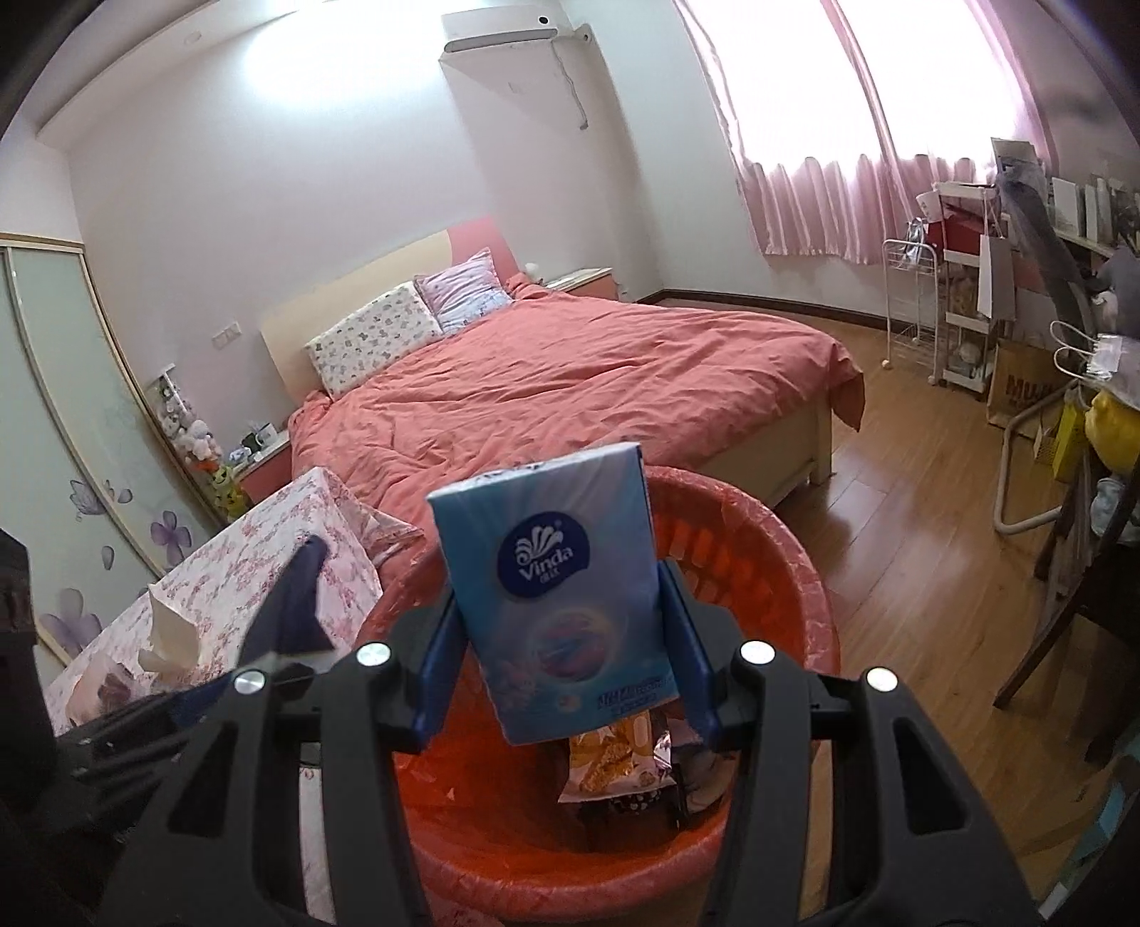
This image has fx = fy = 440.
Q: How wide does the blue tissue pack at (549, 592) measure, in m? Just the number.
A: 0.047
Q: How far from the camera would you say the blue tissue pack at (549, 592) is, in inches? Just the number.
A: 3.7
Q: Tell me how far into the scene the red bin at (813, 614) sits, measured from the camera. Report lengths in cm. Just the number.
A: 16.8
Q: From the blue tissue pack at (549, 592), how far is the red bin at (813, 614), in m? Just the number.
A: 0.142
